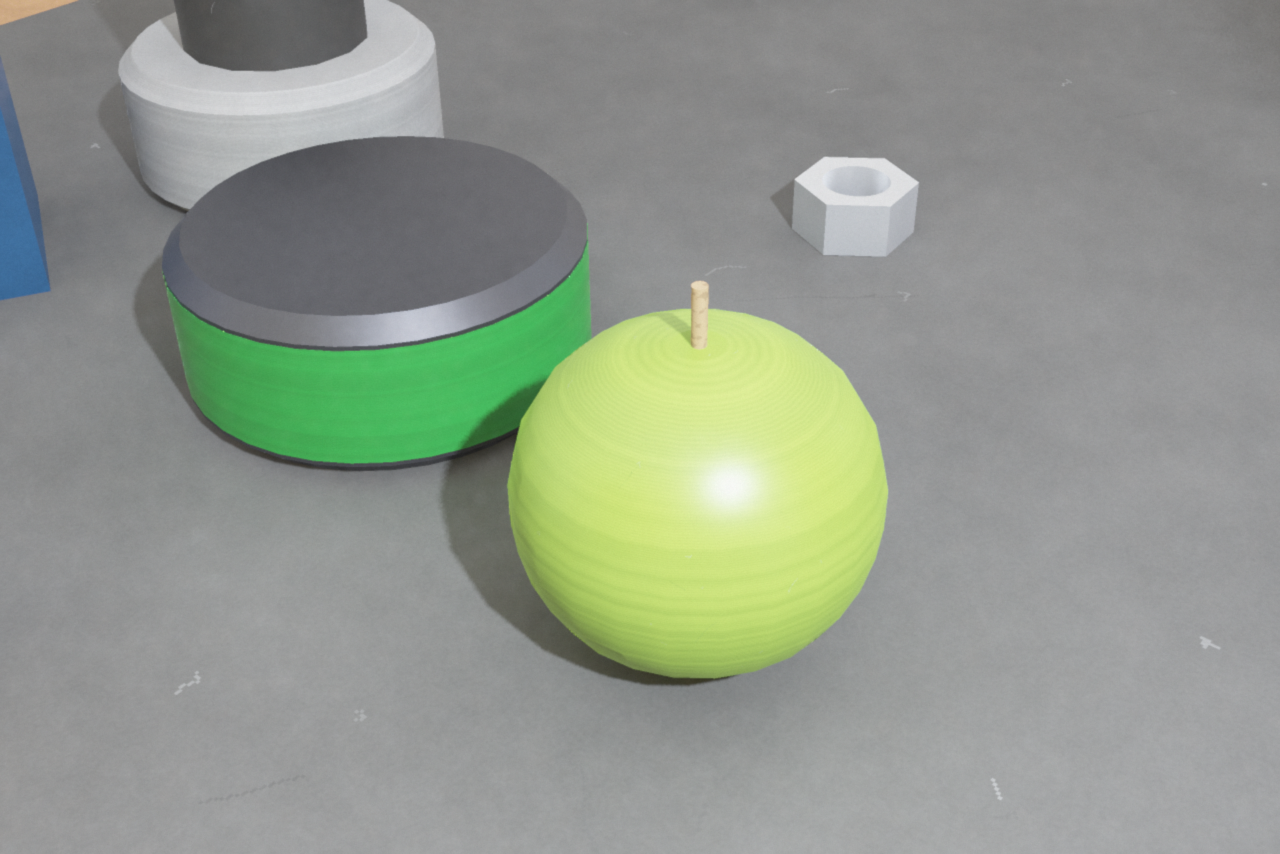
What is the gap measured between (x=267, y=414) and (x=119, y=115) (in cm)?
18.9

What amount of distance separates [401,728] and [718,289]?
0.147 meters

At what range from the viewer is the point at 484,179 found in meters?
0.314

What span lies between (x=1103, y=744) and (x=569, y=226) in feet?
0.461

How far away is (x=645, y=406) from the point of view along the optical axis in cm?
21.5

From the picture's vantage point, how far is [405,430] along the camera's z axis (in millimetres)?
280

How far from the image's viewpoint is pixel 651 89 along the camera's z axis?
44.1 centimetres

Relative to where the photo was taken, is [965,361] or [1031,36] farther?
[1031,36]

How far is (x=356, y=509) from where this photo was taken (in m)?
0.280

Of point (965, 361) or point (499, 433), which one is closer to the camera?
point (499, 433)

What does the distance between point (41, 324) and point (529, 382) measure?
0.123 meters

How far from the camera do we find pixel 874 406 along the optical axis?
30.6 centimetres

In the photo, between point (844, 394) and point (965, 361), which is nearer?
point (844, 394)

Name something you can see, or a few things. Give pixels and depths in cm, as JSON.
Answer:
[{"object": "can", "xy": [378, 299], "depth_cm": 27.4}]

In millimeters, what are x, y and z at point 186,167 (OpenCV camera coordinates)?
(-110, -63, 365)

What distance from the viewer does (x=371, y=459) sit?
0.929ft

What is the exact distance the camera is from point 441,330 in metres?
0.272

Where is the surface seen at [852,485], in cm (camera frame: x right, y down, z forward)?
(3.1, 0.9, 21.9)
